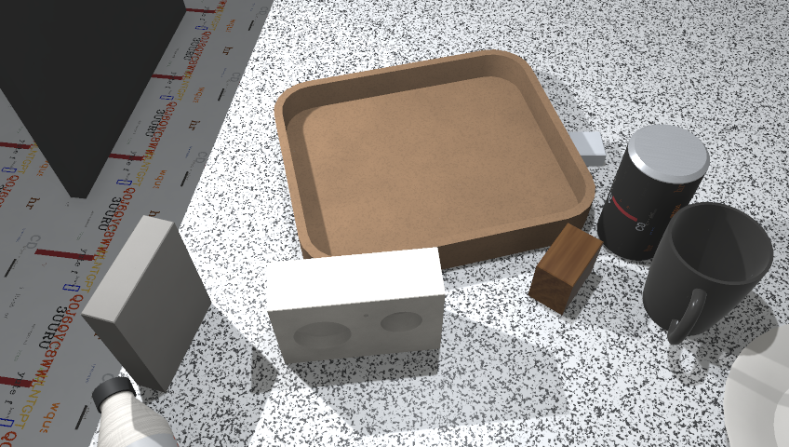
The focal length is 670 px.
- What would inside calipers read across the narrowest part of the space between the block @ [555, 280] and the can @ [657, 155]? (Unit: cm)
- 3.0 cm
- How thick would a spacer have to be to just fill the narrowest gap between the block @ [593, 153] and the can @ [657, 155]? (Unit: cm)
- 5.6 cm
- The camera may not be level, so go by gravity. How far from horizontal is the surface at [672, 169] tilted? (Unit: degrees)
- 0°
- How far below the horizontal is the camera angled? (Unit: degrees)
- 54°
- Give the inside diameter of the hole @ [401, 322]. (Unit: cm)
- 3.4 cm
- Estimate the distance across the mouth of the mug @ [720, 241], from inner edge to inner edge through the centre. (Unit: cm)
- 7.4 cm
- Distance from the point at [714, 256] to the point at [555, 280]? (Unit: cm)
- 14.6 cm
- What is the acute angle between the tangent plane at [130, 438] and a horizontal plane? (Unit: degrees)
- 6°
